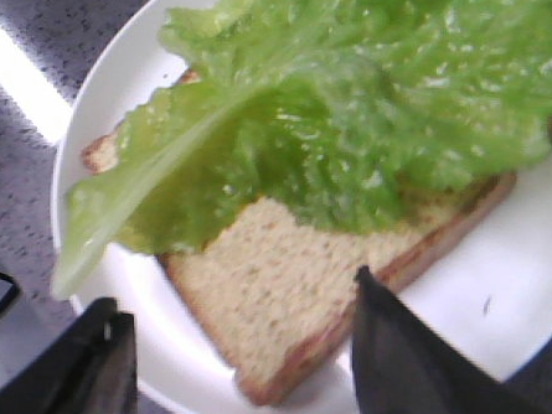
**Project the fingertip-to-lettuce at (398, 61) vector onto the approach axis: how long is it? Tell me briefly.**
Around 3.3 inches forward.

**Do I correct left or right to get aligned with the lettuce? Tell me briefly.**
Confirmed: right.

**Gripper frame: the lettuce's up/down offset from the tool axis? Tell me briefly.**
1.5 inches up.

